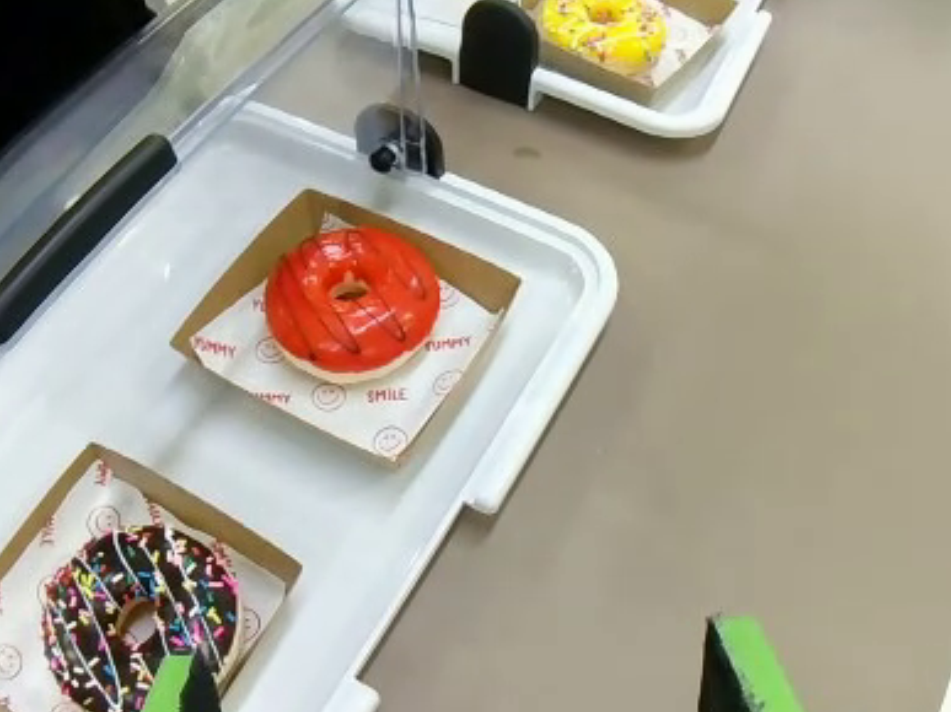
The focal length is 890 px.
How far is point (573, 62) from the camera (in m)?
0.578
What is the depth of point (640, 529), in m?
0.435
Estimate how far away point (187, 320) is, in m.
0.455
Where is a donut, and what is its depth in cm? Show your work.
Location: (355, 295)
Opposite edges: (266, 305), (438, 305)
Span in the image = 438 - 266 = 172 px
Physical span ≈ 9.0 cm
Depth = focal length · physical span / span in the image = 890 · 9.0 / 172 = 46.6 cm
